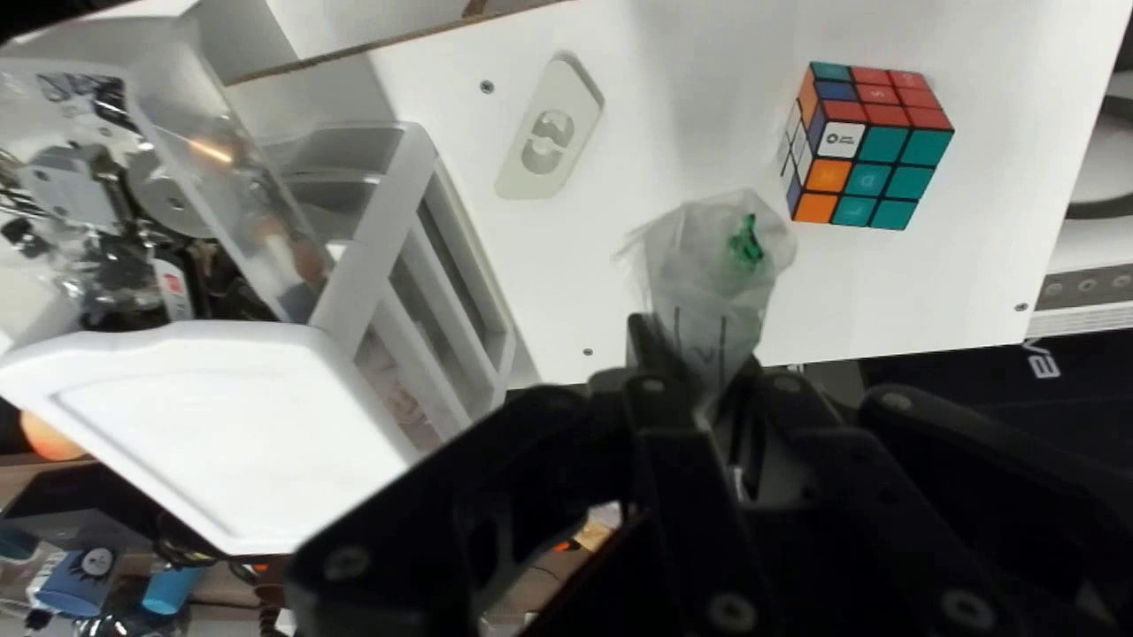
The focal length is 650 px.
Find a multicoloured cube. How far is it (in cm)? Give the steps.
Position in the image: (867, 135)
Opposite edges: (856, 225), (873, 69)
Span in the image = √((873 - 856)² + (225 - 69)²) = 157 px
Actual span ≈ 7.7 cm
Distance from the camera = focal length × actual span / span in the image = 650 × 7.7 / 157 = 31.9 cm
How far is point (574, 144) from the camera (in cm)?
35.9
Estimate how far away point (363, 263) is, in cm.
30.4
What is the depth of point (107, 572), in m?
1.001
